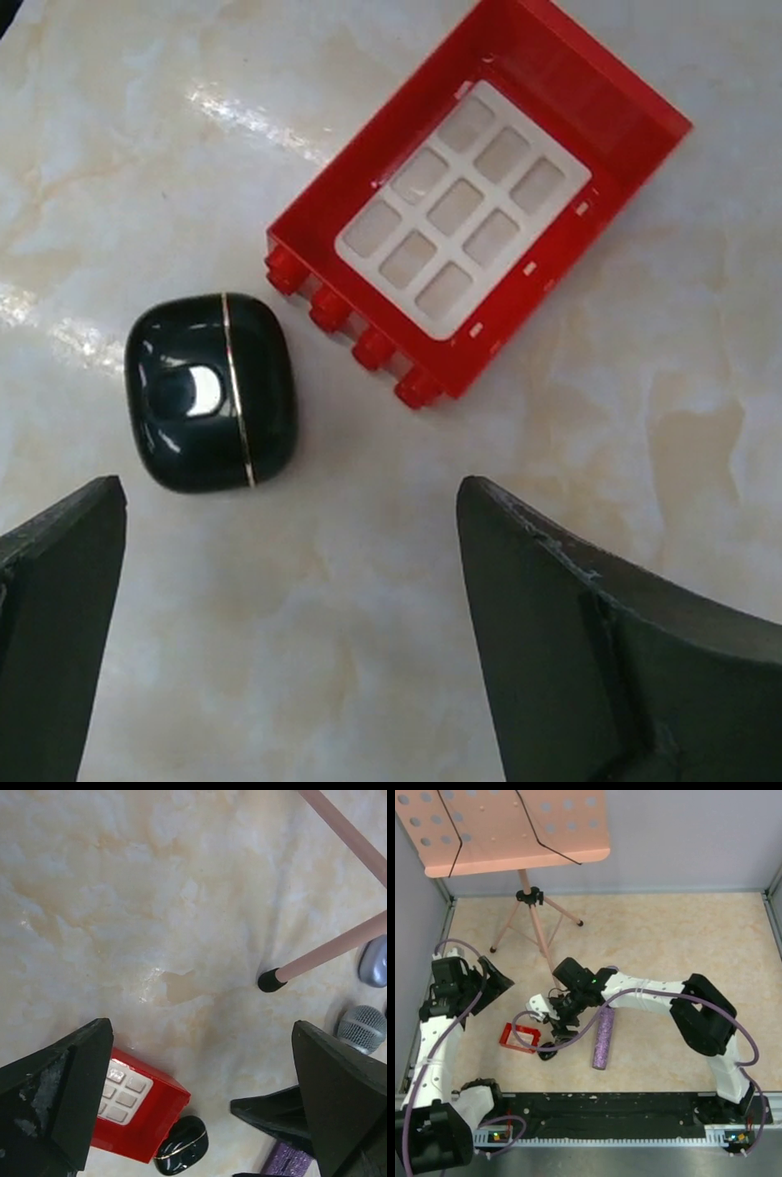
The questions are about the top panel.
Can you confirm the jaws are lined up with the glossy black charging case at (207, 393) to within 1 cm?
No
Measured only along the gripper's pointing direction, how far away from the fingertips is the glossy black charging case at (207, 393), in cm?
Around 4.0 cm
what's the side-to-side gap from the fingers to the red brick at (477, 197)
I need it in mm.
54 mm right
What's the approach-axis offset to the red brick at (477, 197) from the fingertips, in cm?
Around 10.3 cm
